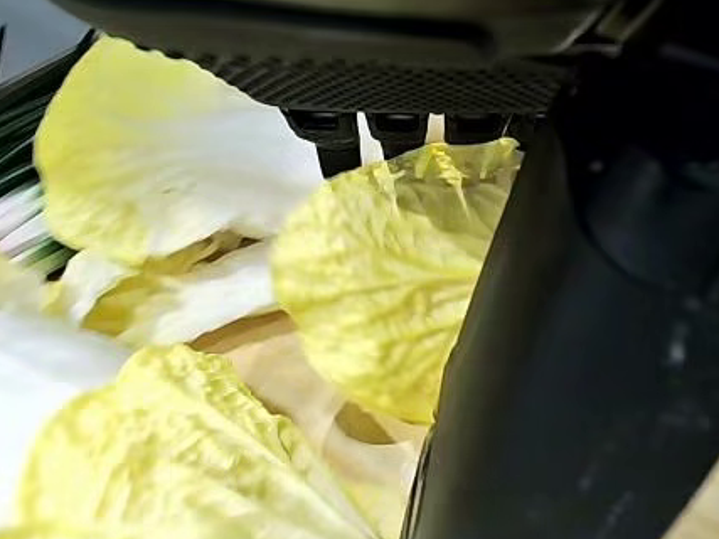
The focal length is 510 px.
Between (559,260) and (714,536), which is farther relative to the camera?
(714,536)

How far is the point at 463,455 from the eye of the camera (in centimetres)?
7.8

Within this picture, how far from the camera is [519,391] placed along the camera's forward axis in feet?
0.215

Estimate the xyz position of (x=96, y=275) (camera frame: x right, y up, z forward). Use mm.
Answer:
(-105, -1, 228)

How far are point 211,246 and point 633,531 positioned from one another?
0.680ft

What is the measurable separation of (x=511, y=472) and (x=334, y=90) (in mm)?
66

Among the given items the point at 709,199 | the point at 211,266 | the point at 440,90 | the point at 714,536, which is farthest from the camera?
the point at 211,266

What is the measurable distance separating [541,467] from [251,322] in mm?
184

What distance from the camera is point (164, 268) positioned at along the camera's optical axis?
0.787ft

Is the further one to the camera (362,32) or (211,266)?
(211,266)

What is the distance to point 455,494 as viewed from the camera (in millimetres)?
82

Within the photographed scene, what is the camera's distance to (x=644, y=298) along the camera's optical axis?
0.176 ft

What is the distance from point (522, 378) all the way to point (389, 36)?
46 mm

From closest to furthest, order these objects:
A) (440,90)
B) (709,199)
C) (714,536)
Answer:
(709,199) < (440,90) < (714,536)

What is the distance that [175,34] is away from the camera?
0.065 m

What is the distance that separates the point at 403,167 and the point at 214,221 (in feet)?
0.402

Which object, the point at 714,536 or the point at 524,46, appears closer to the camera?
the point at 524,46

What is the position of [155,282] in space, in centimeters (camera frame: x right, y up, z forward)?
(-8.7, -0.4, 24.0)

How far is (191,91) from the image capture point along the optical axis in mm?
242

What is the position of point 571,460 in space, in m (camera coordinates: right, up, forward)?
(0.028, -0.025, 0.065)

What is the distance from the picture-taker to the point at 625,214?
0.052 metres

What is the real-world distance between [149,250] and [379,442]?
0.130 meters

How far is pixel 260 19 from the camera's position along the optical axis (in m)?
0.061
